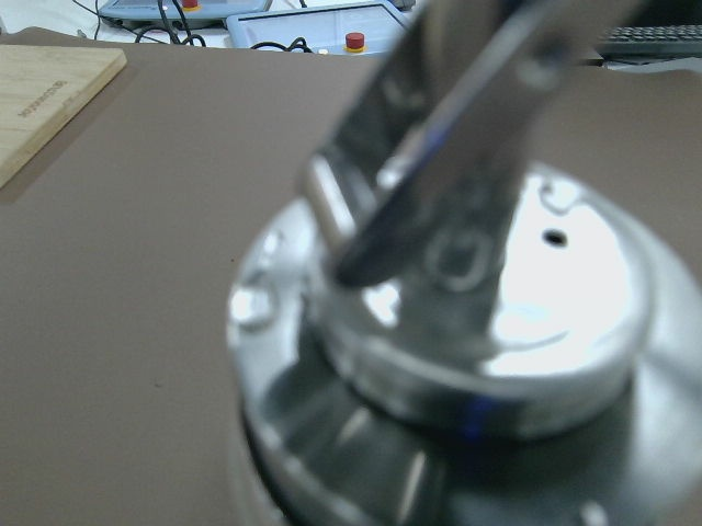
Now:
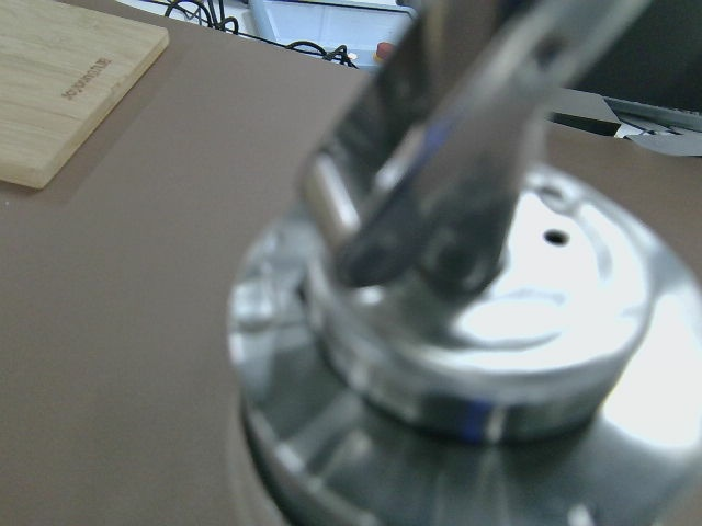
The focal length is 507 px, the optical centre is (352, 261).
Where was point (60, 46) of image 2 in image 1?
[23, 78]
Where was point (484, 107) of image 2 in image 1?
moved
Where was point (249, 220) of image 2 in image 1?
[184, 192]
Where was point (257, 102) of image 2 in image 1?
[205, 95]
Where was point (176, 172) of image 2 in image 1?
[119, 163]
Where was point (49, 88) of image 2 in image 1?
[8, 111]
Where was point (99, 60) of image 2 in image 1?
[55, 83]
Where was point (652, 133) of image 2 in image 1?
[644, 64]
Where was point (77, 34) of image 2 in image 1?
[40, 66]
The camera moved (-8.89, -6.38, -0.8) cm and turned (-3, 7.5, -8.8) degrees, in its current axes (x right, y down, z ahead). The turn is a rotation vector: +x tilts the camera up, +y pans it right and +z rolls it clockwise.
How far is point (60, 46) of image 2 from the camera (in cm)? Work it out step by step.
Same point in image 1: (23, 78)
Lens distortion: small
Corrected for the turn = (23, 78) rotated by (3, -7.5, 8.8) degrees = (-51, -33)
Disparity in x = -51 - 60 = -111 px
Pixels from centre = -51 - 352 = -403 px
Depth = (focal length × move right - pixels from centre × move ahead) / disparity = (507 × (-8.89) - (-403) × (-0.8)) / (-111) = (-4507.23 - 322.4) / (-111) = -4829.63 / (-111) = 43.5 cm
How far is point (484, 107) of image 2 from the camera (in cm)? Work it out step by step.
Same point in image 1: it moved, so can't triangulate
Estimated depth ≈ 10.9 cm
